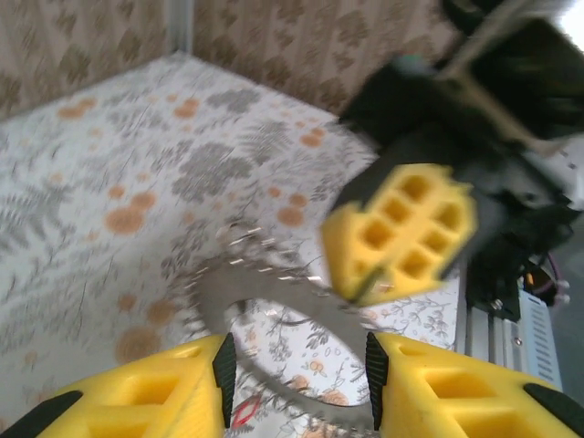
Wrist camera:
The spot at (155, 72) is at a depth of 74 centimetres.
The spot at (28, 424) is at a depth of 6 centimetres.
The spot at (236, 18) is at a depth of 78 centimetres.
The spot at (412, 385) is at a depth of 6 centimetres.
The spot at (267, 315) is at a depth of 40 centimetres.
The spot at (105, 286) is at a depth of 38 centimetres.
